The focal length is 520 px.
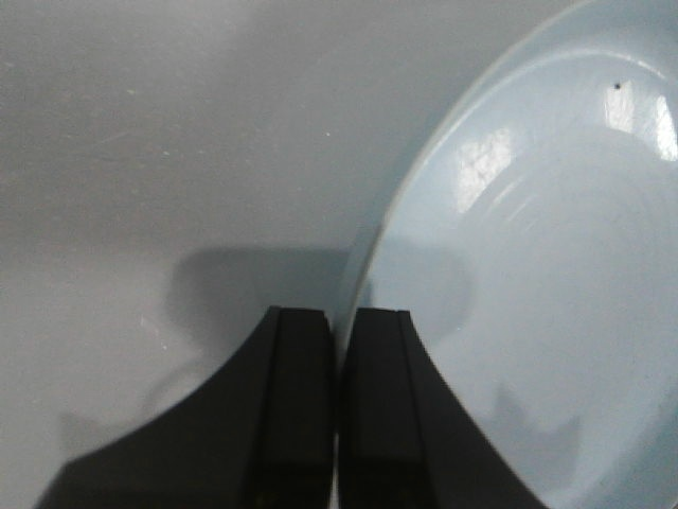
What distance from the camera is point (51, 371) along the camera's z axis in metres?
0.14

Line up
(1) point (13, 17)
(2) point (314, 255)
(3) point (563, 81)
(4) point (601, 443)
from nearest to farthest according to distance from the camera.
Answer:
1. (1) point (13, 17)
2. (3) point (563, 81)
3. (2) point (314, 255)
4. (4) point (601, 443)

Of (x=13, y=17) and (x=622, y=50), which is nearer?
(x=13, y=17)

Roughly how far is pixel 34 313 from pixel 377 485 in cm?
10.9

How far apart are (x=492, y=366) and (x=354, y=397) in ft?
0.28

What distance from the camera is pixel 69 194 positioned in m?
0.13

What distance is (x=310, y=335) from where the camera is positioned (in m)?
0.10

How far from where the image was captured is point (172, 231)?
143 mm

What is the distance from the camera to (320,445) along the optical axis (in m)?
0.07

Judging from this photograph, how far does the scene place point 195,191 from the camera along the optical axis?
0.465 ft

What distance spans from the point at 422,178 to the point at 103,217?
3.28 inches

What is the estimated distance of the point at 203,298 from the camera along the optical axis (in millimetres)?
153

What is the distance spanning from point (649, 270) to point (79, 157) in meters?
0.17

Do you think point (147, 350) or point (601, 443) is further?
point (601, 443)

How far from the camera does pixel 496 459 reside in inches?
2.87

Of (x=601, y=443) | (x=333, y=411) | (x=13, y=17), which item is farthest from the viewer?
(x=601, y=443)

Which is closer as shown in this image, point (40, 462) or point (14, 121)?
point (14, 121)

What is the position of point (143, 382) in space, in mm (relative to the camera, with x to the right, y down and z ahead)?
(-58, 45, 155)

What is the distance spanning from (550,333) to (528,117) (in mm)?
69

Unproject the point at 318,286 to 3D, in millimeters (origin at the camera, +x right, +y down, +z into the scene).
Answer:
(-7, 17, 162)

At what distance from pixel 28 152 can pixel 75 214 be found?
0.72 inches

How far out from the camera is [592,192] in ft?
0.50

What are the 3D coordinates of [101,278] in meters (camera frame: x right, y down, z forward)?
(-0.064, 0.013, 0.141)
